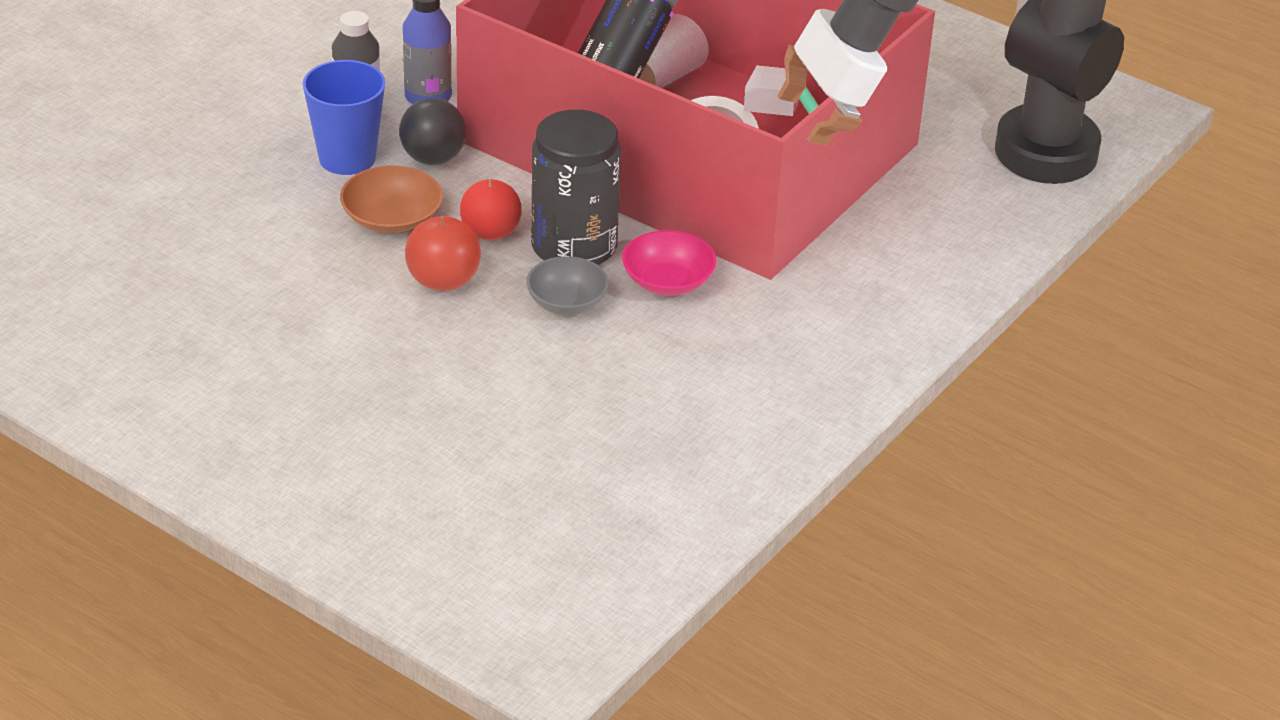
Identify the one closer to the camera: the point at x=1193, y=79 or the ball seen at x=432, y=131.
The ball seen at x=432, y=131.
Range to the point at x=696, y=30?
About 2.80 m.
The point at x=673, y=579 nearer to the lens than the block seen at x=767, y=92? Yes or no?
Yes.
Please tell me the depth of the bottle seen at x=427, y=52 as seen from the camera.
About 2.73 m.
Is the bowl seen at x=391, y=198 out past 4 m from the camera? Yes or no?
No.
